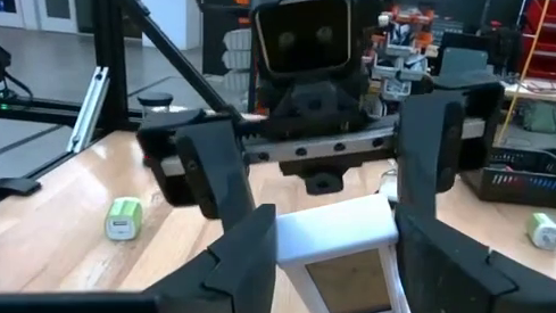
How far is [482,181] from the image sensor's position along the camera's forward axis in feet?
1.624

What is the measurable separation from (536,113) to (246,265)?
429.9 cm

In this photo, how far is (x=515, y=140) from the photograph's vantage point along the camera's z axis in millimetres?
3325

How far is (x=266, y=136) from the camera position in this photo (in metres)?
0.193

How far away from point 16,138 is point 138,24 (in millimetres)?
2540

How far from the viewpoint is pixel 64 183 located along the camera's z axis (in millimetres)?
465

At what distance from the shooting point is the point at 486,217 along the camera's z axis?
18.14 inches

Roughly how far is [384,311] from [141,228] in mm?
324

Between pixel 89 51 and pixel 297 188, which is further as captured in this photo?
pixel 89 51

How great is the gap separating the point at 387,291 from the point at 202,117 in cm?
11.8

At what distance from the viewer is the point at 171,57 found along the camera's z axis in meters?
0.602

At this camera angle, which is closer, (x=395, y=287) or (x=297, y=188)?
(x=395, y=287)

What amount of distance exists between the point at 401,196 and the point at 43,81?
375.6 centimetres

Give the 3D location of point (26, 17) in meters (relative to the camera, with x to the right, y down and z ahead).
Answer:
(-3.039, -1.682, 4.600)

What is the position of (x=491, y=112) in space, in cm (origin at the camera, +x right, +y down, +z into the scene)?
(10.3, -2.1, 17.0)

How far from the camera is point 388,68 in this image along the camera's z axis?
80.16 inches

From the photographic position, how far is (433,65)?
6.974 ft

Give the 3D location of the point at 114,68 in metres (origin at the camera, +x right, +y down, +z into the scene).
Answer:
(-0.267, -0.143, 0.615)

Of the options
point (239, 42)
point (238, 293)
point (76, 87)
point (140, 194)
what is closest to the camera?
point (238, 293)

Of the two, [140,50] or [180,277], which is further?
[140,50]

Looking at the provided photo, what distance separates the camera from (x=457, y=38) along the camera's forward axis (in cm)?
197.6

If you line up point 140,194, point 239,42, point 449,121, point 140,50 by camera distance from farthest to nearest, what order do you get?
1. point 140,50
2. point 239,42
3. point 140,194
4. point 449,121

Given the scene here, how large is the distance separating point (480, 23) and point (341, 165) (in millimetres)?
4848
